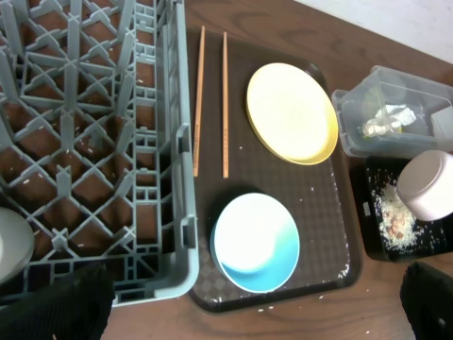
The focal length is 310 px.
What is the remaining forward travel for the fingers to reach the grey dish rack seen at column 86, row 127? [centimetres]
Approximately 26.6 centimetres.
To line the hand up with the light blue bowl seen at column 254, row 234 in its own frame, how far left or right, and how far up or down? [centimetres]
Right by 0.1 centimetres and down by 19.2 centimetres.
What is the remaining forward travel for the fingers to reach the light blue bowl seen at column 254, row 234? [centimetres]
Approximately 26.8 centimetres.
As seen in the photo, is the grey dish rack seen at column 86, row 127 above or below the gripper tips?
Above.
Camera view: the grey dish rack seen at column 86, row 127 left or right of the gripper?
Left.
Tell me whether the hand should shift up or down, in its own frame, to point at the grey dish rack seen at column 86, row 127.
Down.
